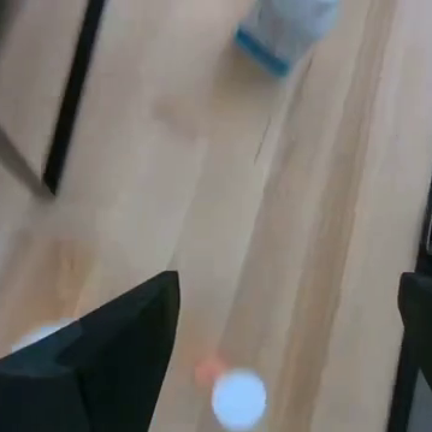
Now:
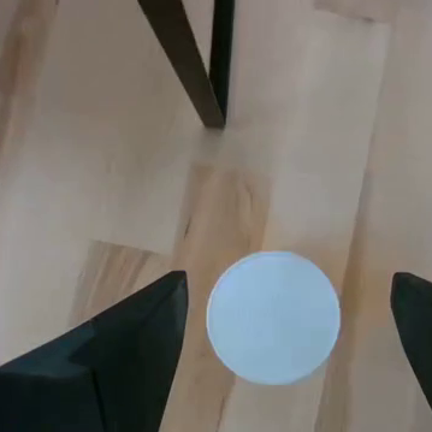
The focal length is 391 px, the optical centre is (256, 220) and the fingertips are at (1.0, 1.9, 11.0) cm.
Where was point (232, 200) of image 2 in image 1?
[53, 266]
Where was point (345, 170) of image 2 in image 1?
[158, 248]
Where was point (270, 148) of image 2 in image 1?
[95, 223]
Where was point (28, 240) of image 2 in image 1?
out of view
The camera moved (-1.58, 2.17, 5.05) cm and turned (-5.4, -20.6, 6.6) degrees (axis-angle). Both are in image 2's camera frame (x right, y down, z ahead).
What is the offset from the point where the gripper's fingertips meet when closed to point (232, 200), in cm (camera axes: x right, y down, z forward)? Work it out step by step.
In image 1: (53, 266)
Lens distortion: small
Corrected for the turn = (53, 266) rotated by (5.4, 20.6, -6.6) degrees = (213, 239)
Shift in y = 239 - 200 = 39 px
Pixels from centre = 239 - 220 = 19 px
Depth = (focal length * move down - pixels from centre * move ahead) / shift = (391 * 2.17 - 19 * 5.05) / 39 = (848.47 - 95.95) / 39 = 752.52 / 39 = 19.3 cm
Right of the camera = (x - centre x) * depth / focal length = (232 - 256) * 19.3 / 391 = -1.2 cm
Down from the camera = (y - centre y) * depth / focal length = (200 - 220) * 19.3 / 391 = -1.0 cm
From the fingertips = (right, down, depth) - fingertips = (-1.2, -1.0, 19.3) - (1.0, 1.9, 11.0) = (-2.2, -2.9, 8.3) cm
Would the fingertips close on that exact spot? no
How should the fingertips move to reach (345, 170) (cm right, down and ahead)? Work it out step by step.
In image 1: (158, 248)
Lens distortion: small
Corrected for the turn = (158, 248) rotated by (5.4, 20.6, -6.6) degrees = (302, 213)
Shift in x = 302 - 345 = -43 px
Pixels from centre = 302 - 256 = 46 px
Depth = (focal length * move right - pixels from centre * move ahead) / shift = (391 * (-1.58) - 46 * 5.05) / (-43) = (-617.78 - 232.3) / (-43) = -850.08 / (-43) = 19.8 cm
Right of the camera = (x - centre x) * depth / focal length = (345 - 256) * 19.8 / 391 = 4.5 cm
Down from the camera = (y - centre y) * depth / focal length = (170 - 220) * 19.8 / 391 = -2.5 cm
From the fingertips = (right, down, depth) - fingertips = (4.5, -2.5, 19.8) - (1.0, 1.9, 11.0) = (3.5, -4.4, 8.8) cm
Would the fingertips close on that exact spot? no
